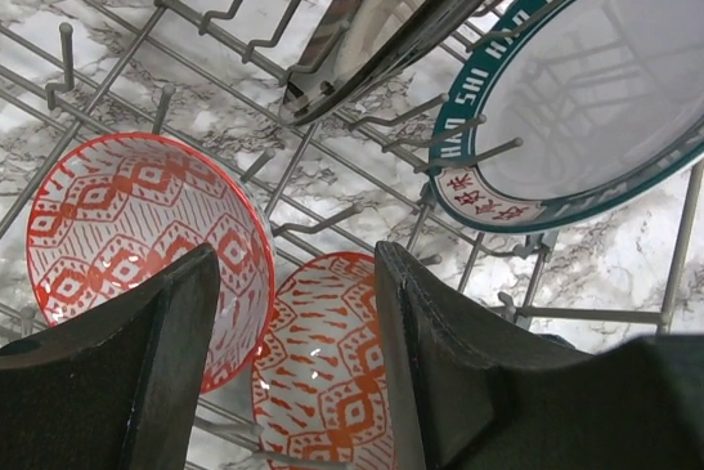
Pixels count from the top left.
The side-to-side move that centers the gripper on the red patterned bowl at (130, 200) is 3.4 inches left.
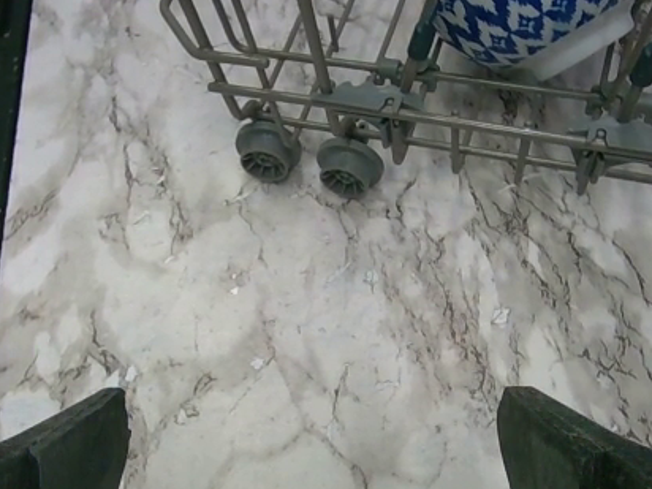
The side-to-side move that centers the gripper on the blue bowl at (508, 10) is 3.2 inches right.
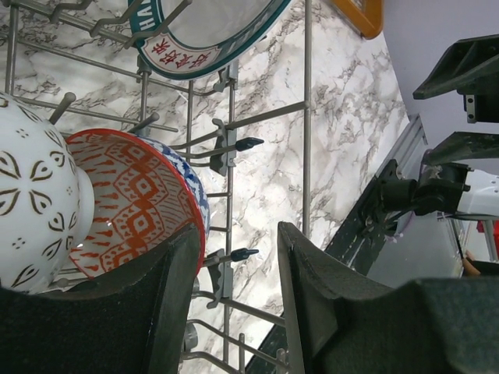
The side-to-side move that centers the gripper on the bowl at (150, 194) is 2.7 inches left.
